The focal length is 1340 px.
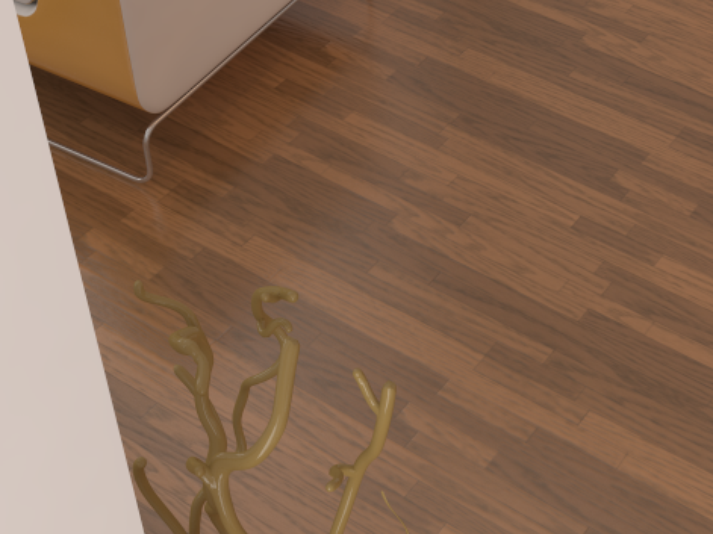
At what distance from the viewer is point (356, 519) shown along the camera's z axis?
7.58ft

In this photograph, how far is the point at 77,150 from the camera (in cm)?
300

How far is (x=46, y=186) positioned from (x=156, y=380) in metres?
1.96

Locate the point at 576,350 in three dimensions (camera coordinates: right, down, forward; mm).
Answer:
(423, 161, 2564)

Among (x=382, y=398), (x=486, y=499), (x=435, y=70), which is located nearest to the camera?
(x=382, y=398)

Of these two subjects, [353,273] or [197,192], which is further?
[197,192]

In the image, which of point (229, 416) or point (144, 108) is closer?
point (229, 416)

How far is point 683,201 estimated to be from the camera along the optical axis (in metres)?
2.85

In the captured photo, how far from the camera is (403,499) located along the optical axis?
92.0 inches

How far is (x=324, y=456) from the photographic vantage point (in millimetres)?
2408

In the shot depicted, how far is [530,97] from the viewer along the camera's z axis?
10.2ft

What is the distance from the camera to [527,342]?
258 centimetres

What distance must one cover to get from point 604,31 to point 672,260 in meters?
0.80

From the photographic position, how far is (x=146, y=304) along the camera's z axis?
2677mm

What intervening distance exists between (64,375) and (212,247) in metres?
2.11

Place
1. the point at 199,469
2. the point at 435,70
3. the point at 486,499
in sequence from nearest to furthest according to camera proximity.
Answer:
the point at 199,469 < the point at 486,499 < the point at 435,70

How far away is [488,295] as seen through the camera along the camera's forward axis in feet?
8.76

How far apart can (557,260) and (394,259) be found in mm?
335

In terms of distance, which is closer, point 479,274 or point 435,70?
point 479,274

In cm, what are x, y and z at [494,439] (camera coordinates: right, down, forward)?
(25, 31, 242)

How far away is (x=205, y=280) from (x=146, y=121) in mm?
527

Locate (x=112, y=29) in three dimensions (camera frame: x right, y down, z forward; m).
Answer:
(-0.46, -0.46, 2.62)

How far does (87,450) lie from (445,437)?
1736 mm
